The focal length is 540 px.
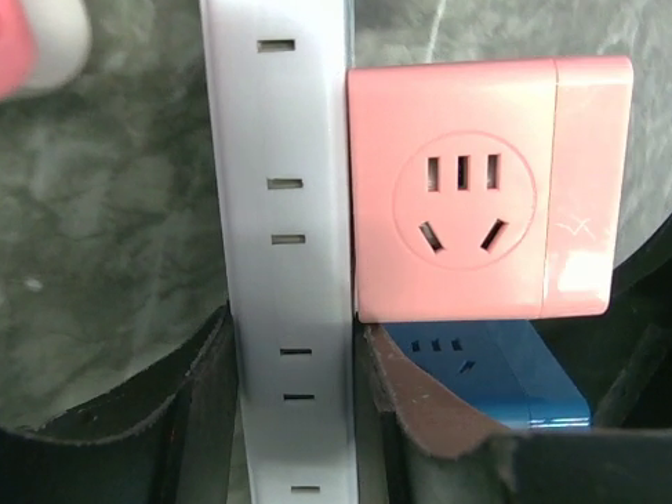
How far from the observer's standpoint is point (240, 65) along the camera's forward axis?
0.366ft

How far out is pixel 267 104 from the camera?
0.113 m

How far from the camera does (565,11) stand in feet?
1.035

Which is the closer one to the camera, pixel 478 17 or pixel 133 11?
pixel 133 11

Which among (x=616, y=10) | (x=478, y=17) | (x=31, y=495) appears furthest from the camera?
(x=616, y=10)

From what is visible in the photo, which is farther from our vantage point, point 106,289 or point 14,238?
point 106,289

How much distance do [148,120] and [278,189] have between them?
0.066 metres

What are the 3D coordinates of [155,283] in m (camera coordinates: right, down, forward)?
(-0.058, 0.010, 0.173)

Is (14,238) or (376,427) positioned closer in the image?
(376,427)

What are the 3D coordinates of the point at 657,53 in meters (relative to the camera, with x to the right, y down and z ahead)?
(0.251, -0.155, 0.426)

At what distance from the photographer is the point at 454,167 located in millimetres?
116

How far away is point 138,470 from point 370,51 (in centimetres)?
19.1

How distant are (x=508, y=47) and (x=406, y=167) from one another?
20.2 centimetres

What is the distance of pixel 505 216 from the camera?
119mm

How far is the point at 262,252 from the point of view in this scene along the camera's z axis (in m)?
0.123

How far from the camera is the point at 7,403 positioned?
0.149 m

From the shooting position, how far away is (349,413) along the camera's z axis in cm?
13.9

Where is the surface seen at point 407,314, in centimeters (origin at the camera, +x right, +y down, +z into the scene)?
(1.7, 1.5, 12.8)

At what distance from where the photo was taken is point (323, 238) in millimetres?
122

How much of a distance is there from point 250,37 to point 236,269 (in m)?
0.051

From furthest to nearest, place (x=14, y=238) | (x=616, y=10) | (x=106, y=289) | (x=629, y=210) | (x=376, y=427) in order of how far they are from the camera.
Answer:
(x=629, y=210), (x=616, y=10), (x=106, y=289), (x=14, y=238), (x=376, y=427)

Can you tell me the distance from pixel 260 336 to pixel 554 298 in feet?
0.227

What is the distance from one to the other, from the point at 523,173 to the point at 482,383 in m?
0.063
